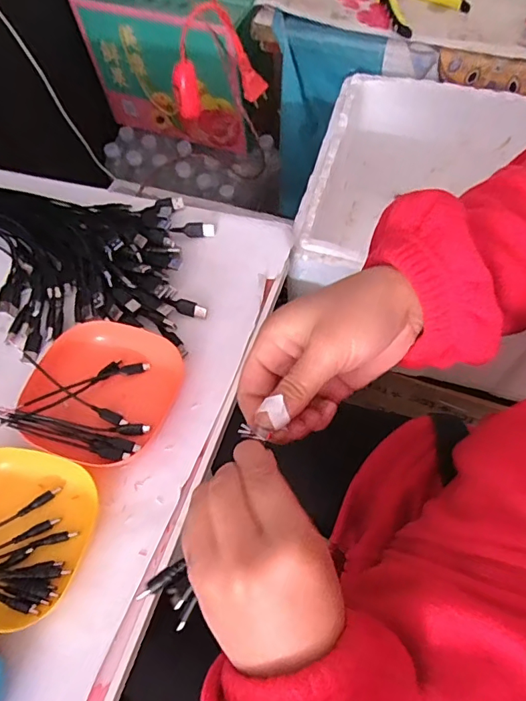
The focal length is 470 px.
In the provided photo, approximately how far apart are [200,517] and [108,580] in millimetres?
206

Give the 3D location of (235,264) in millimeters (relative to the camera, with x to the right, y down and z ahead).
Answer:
(-28, -90, 541)

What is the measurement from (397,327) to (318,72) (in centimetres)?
65.0

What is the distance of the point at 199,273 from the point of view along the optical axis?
1.762 ft

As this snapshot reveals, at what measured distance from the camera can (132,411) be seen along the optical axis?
460 mm

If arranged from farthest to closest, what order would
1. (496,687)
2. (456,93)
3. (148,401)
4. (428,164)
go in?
1. (428,164)
2. (456,93)
3. (148,401)
4. (496,687)

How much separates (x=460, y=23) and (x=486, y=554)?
75.9 cm

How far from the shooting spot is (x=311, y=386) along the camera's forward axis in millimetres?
267

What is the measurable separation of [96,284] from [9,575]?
285 millimetres

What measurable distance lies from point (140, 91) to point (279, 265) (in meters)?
0.71

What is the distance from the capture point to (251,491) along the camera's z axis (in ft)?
0.74

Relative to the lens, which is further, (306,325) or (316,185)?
(316,185)

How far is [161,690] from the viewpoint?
0.39 m

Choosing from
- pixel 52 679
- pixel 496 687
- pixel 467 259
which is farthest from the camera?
pixel 52 679

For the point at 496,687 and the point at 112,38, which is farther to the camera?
the point at 112,38

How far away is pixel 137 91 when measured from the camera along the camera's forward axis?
105.4 cm

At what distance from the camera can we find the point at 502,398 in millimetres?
683

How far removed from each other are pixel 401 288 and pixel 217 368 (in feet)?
0.81

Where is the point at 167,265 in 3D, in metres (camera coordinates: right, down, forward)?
(-0.100, -0.087, 0.534)

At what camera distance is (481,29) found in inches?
27.56

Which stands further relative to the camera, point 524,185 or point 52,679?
point 52,679

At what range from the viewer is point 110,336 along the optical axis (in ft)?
1.59

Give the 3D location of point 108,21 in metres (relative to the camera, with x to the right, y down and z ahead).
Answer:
(-0.268, -0.575, 0.951)
